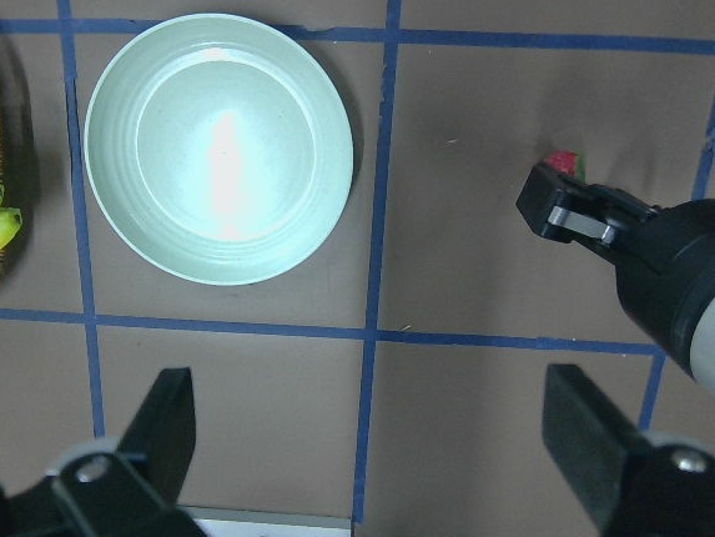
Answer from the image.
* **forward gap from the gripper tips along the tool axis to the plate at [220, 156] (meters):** 0.295
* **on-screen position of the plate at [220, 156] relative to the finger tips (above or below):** above
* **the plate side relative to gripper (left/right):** left
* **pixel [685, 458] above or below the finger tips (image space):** below
